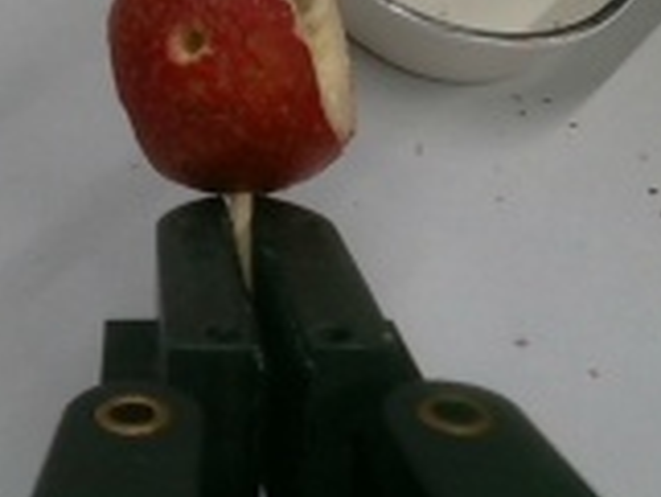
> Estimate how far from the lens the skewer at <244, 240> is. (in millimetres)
The depth of the skewer at <244, 240> is 90 millimetres.
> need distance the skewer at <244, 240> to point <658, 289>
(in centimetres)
Straight-line distance, the skewer at <244, 240> to point <658, 289>: 9.2 centimetres.
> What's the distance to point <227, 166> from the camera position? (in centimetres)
The range from the camera to point <227, 166> is 8.2 centimetres.
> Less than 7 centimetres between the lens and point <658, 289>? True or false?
False.
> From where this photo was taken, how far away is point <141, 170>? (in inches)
The camera sees point <141, 170> at a depth of 5.8 inches.
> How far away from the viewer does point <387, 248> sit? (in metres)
From where the picture was taken, point <387, 248> is about 0.151 metres away.
